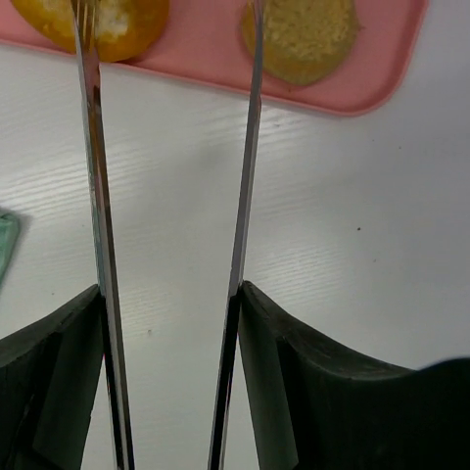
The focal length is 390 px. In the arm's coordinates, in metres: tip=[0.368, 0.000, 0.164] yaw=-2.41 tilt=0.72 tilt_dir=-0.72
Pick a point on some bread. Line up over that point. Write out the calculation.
Bread: at (127, 22)
Where the gripper would land: (199, 233)
Error right in the picture: about -0.037 m
Error up in the picture: about 0.130 m
Picture right, in the arm's axes = (cos(yaw), sin(yaw)) = (cos(-2.41), sin(-2.41)) = (-0.744, -0.668)
Picture up, in the arm's axes = (-sin(yaw), cos(yaw)) = (0.668, -0.744)
Move = error right * picture right + error up * picture up = -0.037 * (-0.744, -0.668) + 0.130 * (0.668, -0.744) = (0.114, -0.072) m
Goal = tip + move = (0.368, 0.000) + (0.114, -0.072) = (0.482, -0.072) m
Distance to move = sqrt(0.114^2 + (-0.072)^2) = 0.135 m
Lined up before moving (within 0.02 m)? 0.135 >= 0.02, so no
